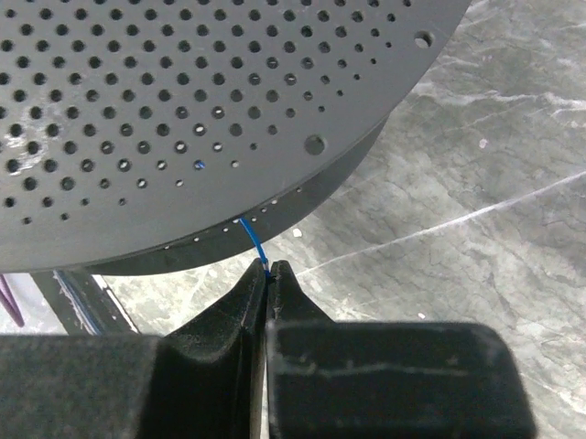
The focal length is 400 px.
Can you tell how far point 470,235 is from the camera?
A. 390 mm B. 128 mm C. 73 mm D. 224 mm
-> D. 224 mm
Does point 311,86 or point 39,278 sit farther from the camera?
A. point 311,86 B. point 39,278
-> B. point 39,278
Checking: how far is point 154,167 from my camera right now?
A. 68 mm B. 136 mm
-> A. 68 mm
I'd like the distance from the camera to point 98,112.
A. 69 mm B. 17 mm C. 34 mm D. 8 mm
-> A. 69 mm
